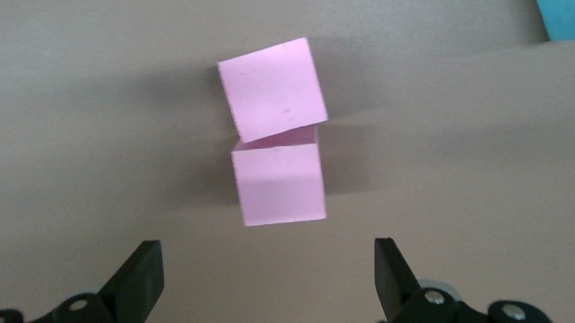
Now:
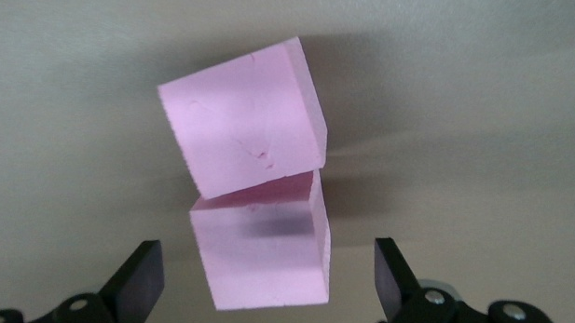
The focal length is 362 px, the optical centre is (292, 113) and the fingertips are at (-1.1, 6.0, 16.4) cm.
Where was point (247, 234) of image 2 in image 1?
[272, 167]
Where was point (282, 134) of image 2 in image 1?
[301, 97]
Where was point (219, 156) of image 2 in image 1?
[256, 112]
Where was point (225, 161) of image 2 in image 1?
[260, 115]
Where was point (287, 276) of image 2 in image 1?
[298, 200]
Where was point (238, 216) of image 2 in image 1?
[266, 154]
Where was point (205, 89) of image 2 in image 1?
[250, 66]
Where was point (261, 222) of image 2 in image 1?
[282, 158]
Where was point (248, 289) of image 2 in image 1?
[269, 210]
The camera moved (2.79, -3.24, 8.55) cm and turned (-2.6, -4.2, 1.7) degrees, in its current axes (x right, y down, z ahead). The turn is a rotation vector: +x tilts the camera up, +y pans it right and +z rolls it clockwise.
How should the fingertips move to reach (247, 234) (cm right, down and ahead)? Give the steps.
Match in image 1: (272, 167)
Lens distortion: small
Corrected for the turn = (272, 167) rotated by (2.6, 4.2, -1.7) degrees = (300, 150)
Disparity in y = 150 − 234 = -84 px
Pixels from centre = 150 − 113 = 37 px
Depth = (focal length × move down − pixels from centre × move ahead) ÷ disparity = (362 × (-3.24) − 37 × 8.55) ÷ (-84) = (-1172.88 − 316.35) ÷ (-84) = -1489.23 ÷ (-84) = 17.7 cm
Right of the camera = (x − centre x) × depth ÷ focal length = (247 − 292) × 17.7 ÷ 362 = -2.2 cm
Down from the camera = (y − centre y) × depth ÷ focal length = (234 − 113) × 17.7 ÷ 362 = 5.9 cm
Offset = (right, down, depth) − fingertips = (-2.2, 5.9, 17.7) − (-1.1, 6.0, 16.4) = (-1.1, -0.1, 1.3) cm
Between the fingers? maybe
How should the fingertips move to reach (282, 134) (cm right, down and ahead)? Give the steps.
Match in image 1: (301, 97)
Lens distortion: small
Corrected for the turn = (301, 97) rotated by (2.6, 4.2, -1.7) degrees = (327, 80)
Disparity in y = 80 − 134 = -54 px
Pixels from centre = 80 − 113 = -33 px
Depth = (focal length × move down − pixels from centre × move ahead) ÷ disparity = (362 × (-3.24) − (-33) × 8.55) ÷ (-54) = (-1172.88 − (-282.15)) ÷ (-54) = -890.73 ÷ (-54) = 16.5 cm
Right of the camera = (x − centre x) × depth ÷ focal length = (282 − 292) × 16.5 ÷ 362 = -0.5 cm
Down from the camera = (y − centre y) × depth ÷ focal length = (134 − 113) × 16.5 ÷ 362 = 1.0 cm
Offset = (right, down, depth) − fingertips = (-0.5, 1.0, 16.5) − (-1.1, 6.0, 16.4) = (0.6, -5.0, 0.1) cm
Between the fingers? no
